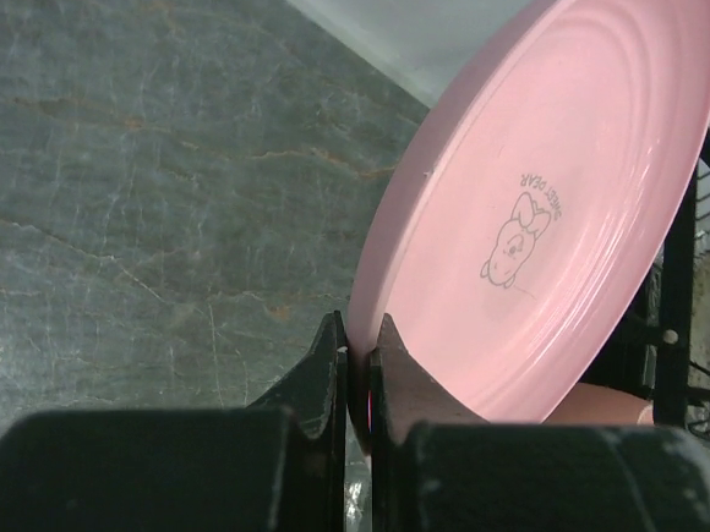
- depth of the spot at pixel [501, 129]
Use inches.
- 5.8 in from the camera.
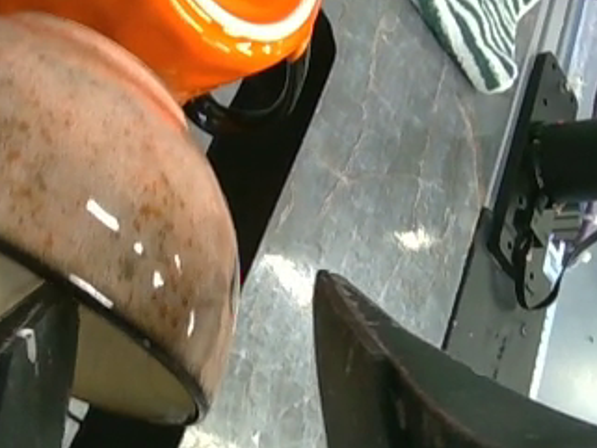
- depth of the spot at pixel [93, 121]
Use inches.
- 5.2 in from the camera.
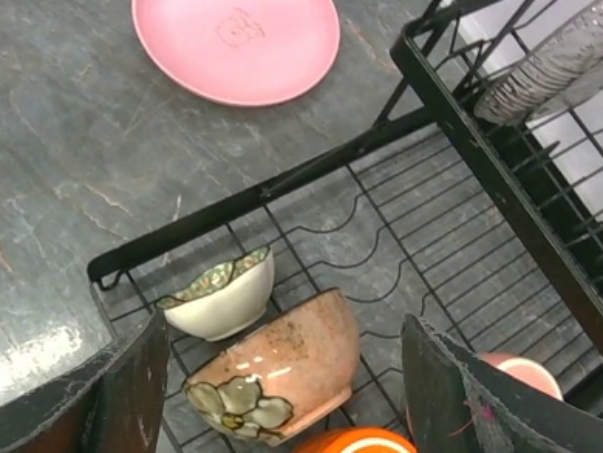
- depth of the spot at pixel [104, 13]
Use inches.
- 22.9 in from the camera.
